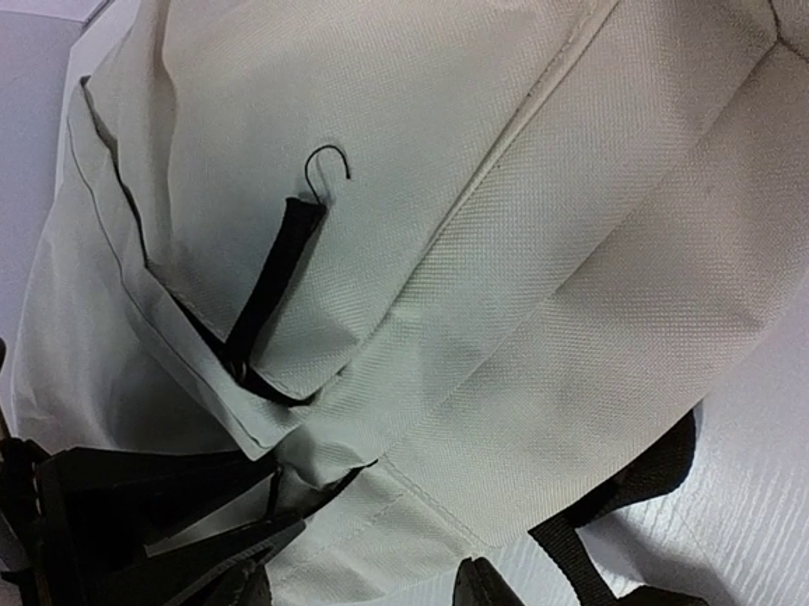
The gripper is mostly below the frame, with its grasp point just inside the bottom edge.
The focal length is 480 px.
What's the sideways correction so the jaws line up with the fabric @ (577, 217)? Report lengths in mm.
46 mm to the right.

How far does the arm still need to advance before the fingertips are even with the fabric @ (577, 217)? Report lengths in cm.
4.2 cm.

